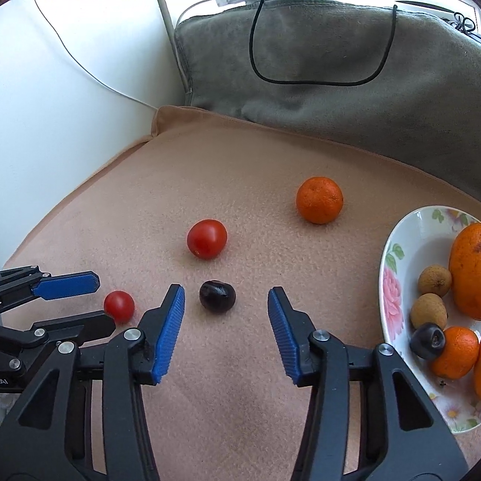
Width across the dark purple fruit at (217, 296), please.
Roughly 2.4 centimeters

